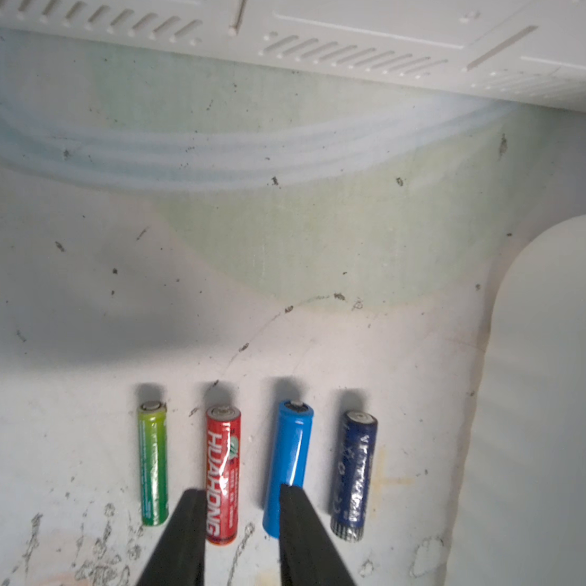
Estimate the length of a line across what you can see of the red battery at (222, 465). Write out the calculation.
Actual size ≈ 5.0 cm
Endpoints: (221, 545), (223, 405)
Apparent size = √((223 − 221)² + (545 − 405)²) = 140 px
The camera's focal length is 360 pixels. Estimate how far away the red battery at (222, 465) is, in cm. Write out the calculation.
Distance from the camera = focal length × actual size / apparent size = 360 × 5.0 / 140 = 12.9 cm
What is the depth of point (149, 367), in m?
0.13
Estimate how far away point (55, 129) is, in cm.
11.9
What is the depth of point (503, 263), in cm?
15.1
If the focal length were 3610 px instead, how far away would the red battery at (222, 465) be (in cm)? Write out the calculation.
Distance from the camera = focal length × actual size / apparent size = 3610 × 5.0 / 140 = 128.9 cm
